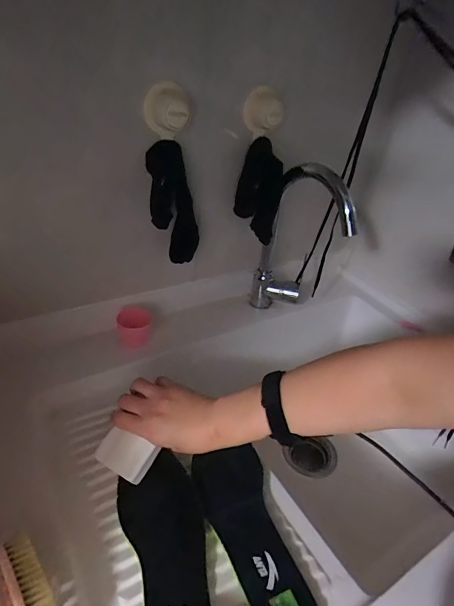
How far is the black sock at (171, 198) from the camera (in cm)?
58.8
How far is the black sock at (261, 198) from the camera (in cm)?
65.2
